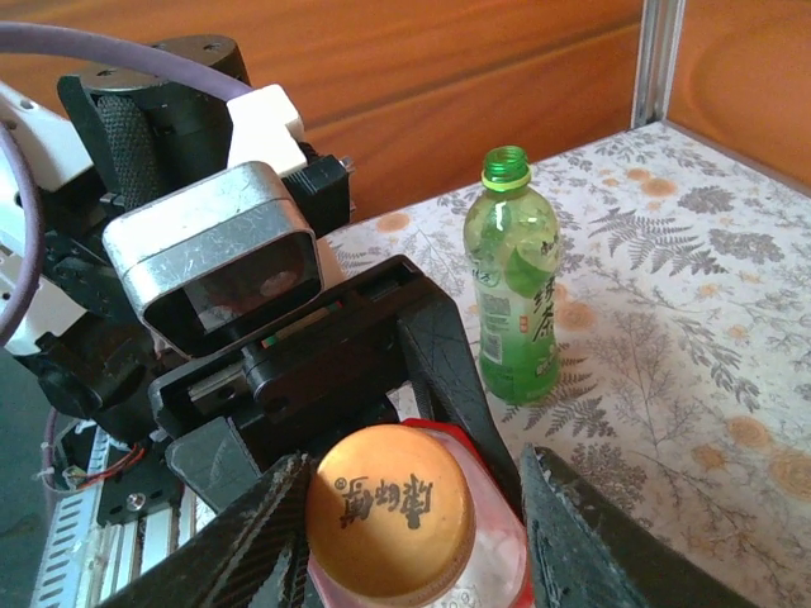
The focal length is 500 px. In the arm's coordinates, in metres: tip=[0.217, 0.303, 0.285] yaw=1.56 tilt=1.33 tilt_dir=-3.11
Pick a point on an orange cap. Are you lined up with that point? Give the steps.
Orange cap: pixel (390, 513)
Where the gripper would land if it went straight down: (417, 473)
Offset right in the image ~ -0.003 m
Offset up in the image ~ -0.012 m
Image right, in the arm's axes = (cos(yaw), sin(yaw)) = (cos(1.56), sin(1.56)) = (0.011, 1.000)
Image up, in the arm's axes = (-sin(yaw), cos(yaw)) = (-1.000, 0.011)
Move = offset right * image right + offset up * image up = -0.003 * (0.011, 1.000) + (-0.012) * (-1.000, 0.011) = (0.012, -0.003) m
Goal = tip + move = (0.217, 0.303) + (0.012, -0.003) = (0.229, 0.300) m
Distance to move = sqrt(0.012**2 + (-0.003)**2) = 0.012 m
Lined up (within 0.02 m)? 0.012 < 0.02, so yes
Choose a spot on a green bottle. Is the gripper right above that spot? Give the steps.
Green bottle: pixel (511, 272)
Where the gripper would land if it went straight down: (417, 473)
Offset right in the image ~ 0.047 m
Offset up in the image ~ 0.212 m
Image right, in the arm's axes = (cos(yaw), sin(yaw)) = (cos(1.56), sin(1.56)) = (0.011, 1.000)
Image up, in the arm's axes = (-sin(yaw), cos(yaw)) = (-1.000, 0.011)
Move = offset right * image right + offset up * image up = 0.047 * (0.011, 1.000) + 0.212 * (-1.000, 0.011) = (-0.211, 0.049) m
Goal = tip + move = (0.217, 0.303) + (-0.211, 0.049) = (0.006, 0.352) m
Distance to move = sqrt((-0.211)**2 + 0.049**2) = 0.217 m
Lined up (within 0.02 m)? 0.217 >= 0.02, so no
